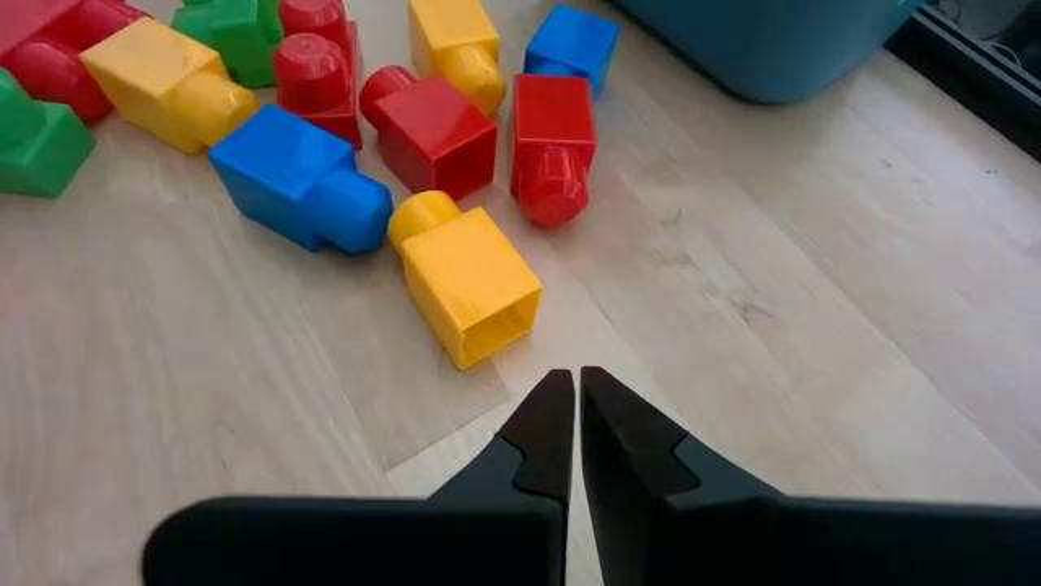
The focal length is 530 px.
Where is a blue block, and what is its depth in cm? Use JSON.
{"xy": [301, 192], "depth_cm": 17.5}
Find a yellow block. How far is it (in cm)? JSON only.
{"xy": [452, 33], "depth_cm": 22.3}
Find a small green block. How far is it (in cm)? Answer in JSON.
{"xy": [233, 25], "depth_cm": 21.2}
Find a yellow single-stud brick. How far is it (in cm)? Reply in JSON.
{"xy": [156, 72], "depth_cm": 19.5}
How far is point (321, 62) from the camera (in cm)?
20.0
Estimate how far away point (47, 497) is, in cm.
15.0
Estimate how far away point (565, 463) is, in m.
0.067
